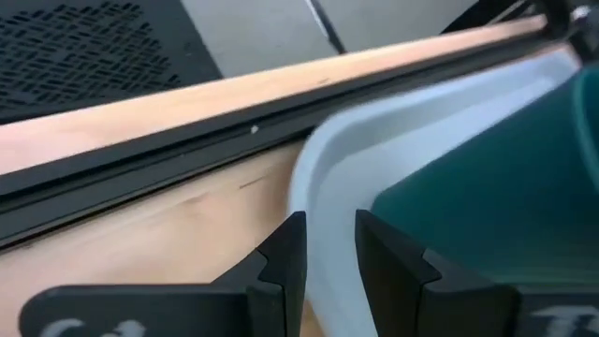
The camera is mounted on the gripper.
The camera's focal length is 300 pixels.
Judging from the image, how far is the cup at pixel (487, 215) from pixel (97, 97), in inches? 17.5
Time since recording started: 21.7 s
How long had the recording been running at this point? The recording had been running for 21.7 seconds.
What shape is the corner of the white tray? The corner of the white tray is rounded.
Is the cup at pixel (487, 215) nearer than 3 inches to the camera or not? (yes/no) No
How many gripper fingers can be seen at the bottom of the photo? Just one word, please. Two
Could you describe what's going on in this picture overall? A black gripper is seen close up over a light wooden surface, near a white tray with a dark green object in it. A long black strip runs diagonally across the wood. Beyond it there is a grey area and a dark perforated panel.
